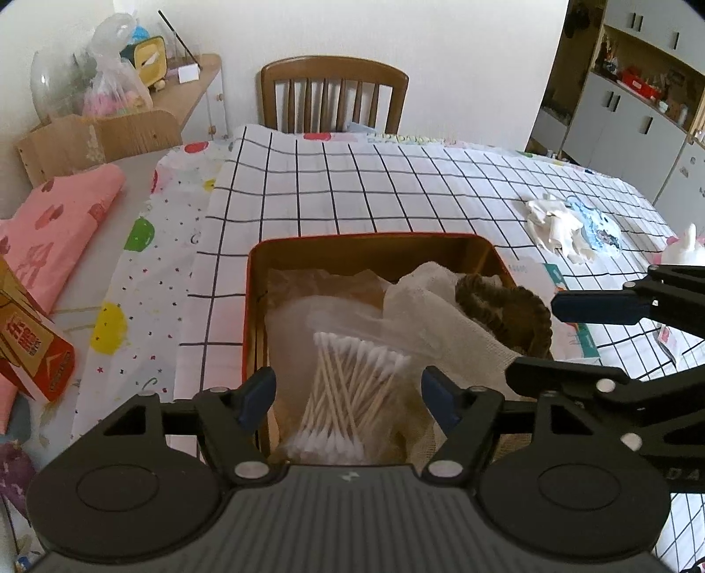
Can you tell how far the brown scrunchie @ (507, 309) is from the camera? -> ~0.174 meters
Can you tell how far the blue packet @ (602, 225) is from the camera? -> ~0.381 meters
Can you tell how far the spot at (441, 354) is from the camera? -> ~0.167 meters
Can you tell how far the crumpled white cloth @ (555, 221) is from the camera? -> ~0.344 meters
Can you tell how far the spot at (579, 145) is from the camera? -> ~1.952 meters
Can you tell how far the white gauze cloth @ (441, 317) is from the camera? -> ~0.175 meters
